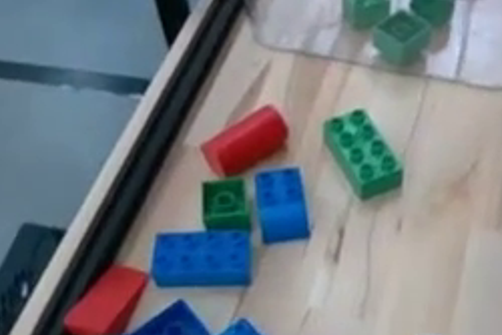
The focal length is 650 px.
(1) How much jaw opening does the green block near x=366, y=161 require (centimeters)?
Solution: I'd estimate 3.6 cm.
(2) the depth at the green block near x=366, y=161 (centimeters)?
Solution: That's 44.8 cm.
